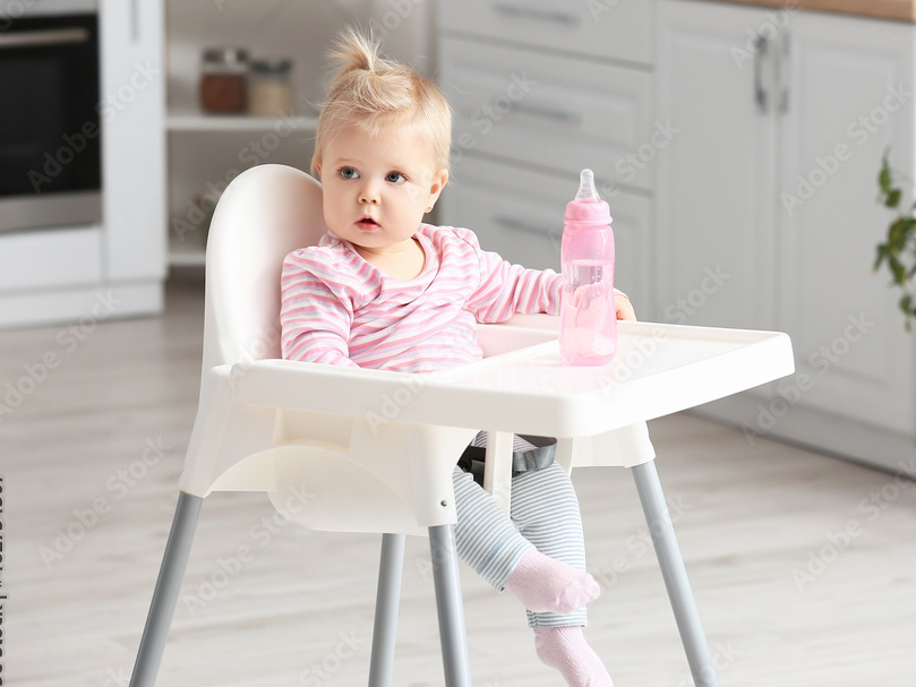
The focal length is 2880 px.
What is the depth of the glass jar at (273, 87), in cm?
748.1
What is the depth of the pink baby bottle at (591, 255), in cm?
242.8
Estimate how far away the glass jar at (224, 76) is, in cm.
748.1
